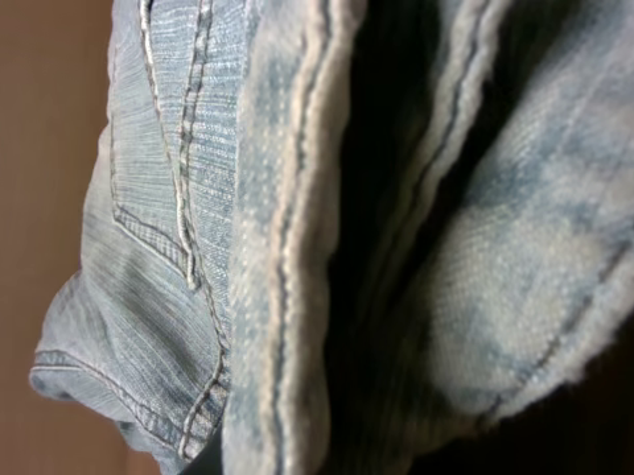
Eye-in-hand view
| 3D dist pixel (379, 403) to pixel (19, 430) (mm) | 314 |
| distance camera to pixel (20, 195) (mm) | 278 |
| pixel (7, 33) z-depth (mm) | 268 |
| pixel (581, 70) distance to camera (mm) | 61 |
| distance camera to pixel (418, 65) (mm) | 74 |
